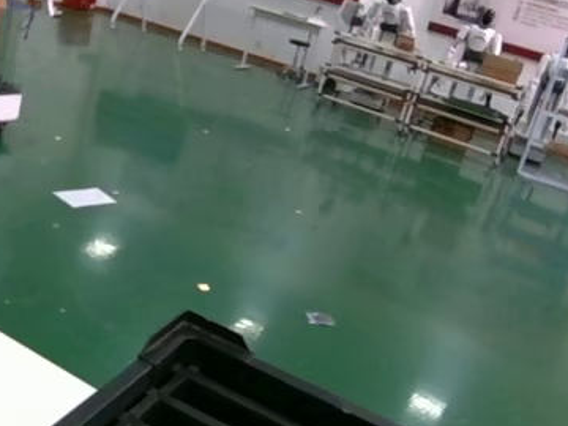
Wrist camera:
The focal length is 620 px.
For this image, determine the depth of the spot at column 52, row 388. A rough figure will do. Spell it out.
sixty-seven centimetres
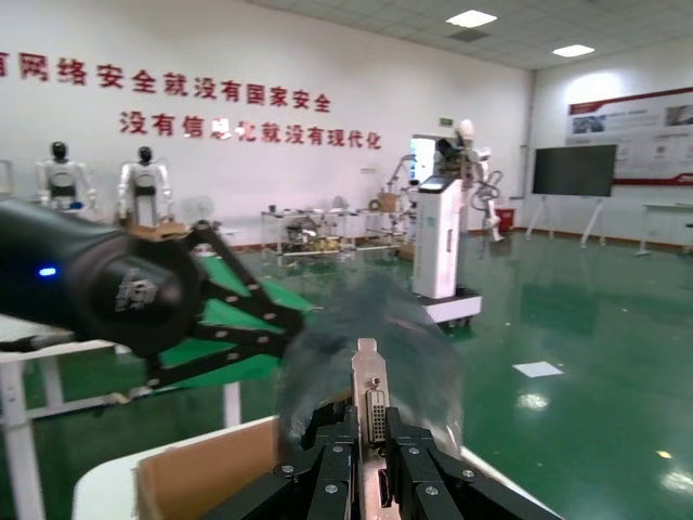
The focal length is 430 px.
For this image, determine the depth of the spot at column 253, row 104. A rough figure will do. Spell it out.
six hundred thirty-six centimetres
